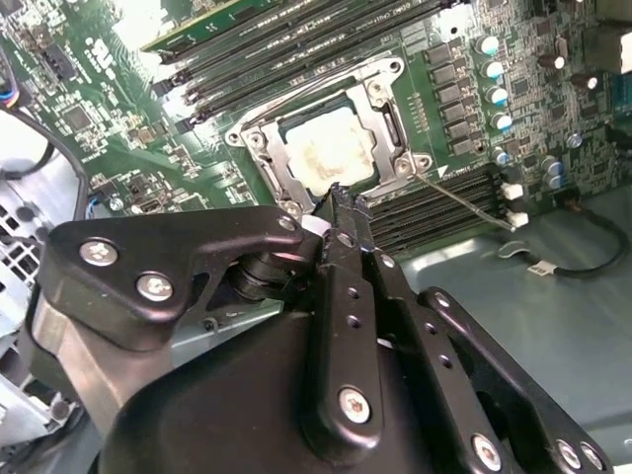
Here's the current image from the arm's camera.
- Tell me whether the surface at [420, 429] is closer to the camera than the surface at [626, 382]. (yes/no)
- Yes
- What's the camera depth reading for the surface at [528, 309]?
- 199 mm, roughly.
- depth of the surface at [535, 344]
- Looks like 182 mm.
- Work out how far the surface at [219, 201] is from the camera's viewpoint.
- Somewhere near 240 mm.
